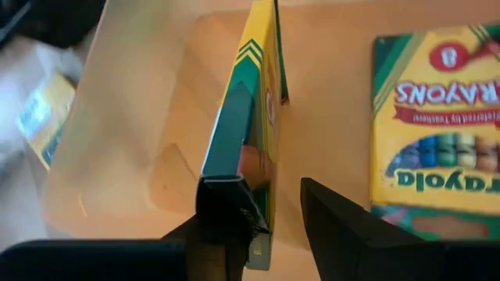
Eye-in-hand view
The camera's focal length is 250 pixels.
Please tell me how far I should go up or down in the end effector's frame to center on the yellow-and-green crayon box at pixel <238, 171>. (in cm) Roughly is fine. Count down as positive. -3
The yellow-and-green crayon box at pixel <238, 171> - right of the hand or not? (yes/no) no
Estimate the distance from the camera to the yellow-and-green crayon box at pixel <238, 171>. (in cm) Roughly is fine. 6
